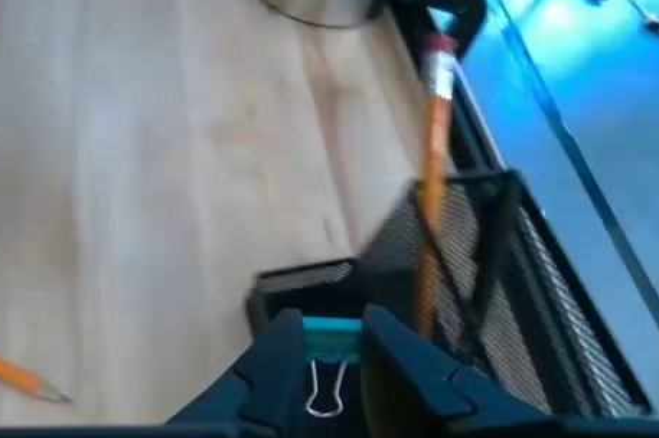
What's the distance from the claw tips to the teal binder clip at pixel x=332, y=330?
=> 0.9 centimeters
